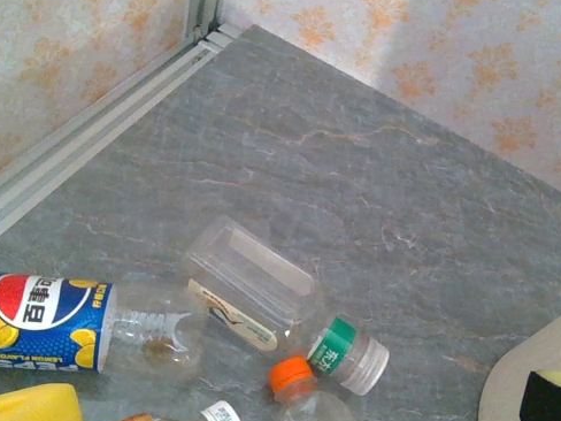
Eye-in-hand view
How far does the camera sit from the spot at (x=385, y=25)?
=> about 542 mm
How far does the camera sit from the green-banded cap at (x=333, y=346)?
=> about 311 mm
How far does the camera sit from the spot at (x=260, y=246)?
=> about 338 mm
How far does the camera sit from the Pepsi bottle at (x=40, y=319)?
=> about 261 mm
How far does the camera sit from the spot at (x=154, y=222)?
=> about 388 mm
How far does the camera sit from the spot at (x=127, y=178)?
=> about 408 mm
